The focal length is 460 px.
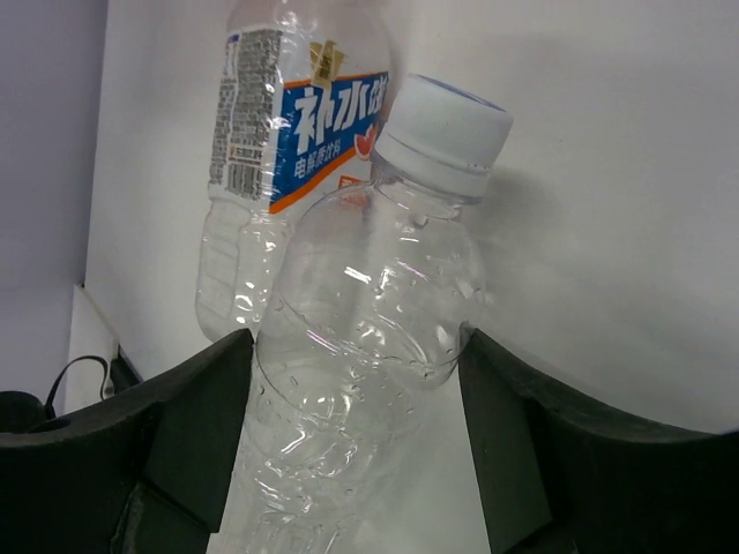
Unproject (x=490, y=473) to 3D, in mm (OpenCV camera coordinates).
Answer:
(30, 48, 114)

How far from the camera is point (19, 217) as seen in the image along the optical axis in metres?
0.550

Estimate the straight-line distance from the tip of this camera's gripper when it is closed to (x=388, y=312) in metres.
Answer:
0.019

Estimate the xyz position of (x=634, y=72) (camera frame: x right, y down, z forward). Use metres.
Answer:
(0.081, -0.065, 0.140)

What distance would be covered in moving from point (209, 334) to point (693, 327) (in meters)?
0.188

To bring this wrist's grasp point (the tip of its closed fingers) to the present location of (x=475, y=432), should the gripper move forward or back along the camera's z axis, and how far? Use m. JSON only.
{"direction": "back", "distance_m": 0.020}

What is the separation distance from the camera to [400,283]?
0.441 ft

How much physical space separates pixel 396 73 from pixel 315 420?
15.6 cm

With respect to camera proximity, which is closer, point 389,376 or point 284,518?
point 389,376

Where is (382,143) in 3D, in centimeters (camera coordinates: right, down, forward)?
(0.3, -3.7, 12.4)

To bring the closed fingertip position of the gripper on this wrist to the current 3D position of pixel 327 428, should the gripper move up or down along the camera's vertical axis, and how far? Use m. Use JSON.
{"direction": "down", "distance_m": 0.032}

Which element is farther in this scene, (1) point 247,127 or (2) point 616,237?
(1) point 247,127

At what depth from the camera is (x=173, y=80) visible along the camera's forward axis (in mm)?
387

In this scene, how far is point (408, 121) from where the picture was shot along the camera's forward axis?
0.385 ft

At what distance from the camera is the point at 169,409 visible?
0.291ft

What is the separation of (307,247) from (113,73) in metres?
0.503

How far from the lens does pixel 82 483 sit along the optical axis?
62mm

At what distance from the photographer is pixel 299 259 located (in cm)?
14.1

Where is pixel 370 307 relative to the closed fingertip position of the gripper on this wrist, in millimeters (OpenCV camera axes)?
(5, -11, -13)

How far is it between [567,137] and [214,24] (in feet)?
0.965

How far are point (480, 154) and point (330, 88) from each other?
0.085m

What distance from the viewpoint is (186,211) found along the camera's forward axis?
0.369 m

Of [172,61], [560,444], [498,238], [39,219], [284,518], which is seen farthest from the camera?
[39,219]

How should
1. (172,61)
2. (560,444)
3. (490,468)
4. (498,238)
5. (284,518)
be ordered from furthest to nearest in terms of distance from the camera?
1. (172,61)
2. (284,518)
3. (498,238)
4. (490,468)
5. (560,444)

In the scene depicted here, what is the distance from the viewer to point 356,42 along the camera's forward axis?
0.590 ft

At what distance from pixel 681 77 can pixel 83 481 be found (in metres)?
0.171
